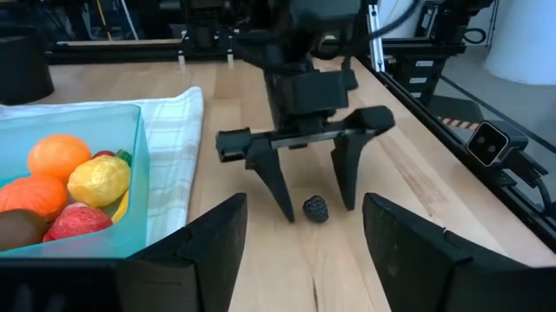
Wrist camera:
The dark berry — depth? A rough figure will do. roughly 278 mm
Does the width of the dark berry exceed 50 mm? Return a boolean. false
